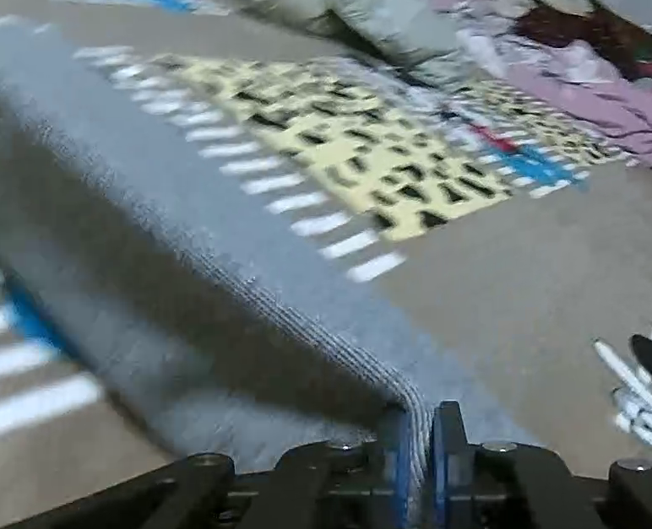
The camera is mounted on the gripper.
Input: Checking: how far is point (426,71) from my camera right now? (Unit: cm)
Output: 91.9
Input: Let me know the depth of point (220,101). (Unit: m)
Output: 0.500
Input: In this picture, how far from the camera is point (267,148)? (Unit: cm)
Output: 45.2
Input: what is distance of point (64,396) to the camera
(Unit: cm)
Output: 20.7
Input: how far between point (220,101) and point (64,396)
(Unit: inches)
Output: 13.5
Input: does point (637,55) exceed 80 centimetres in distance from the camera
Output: yes
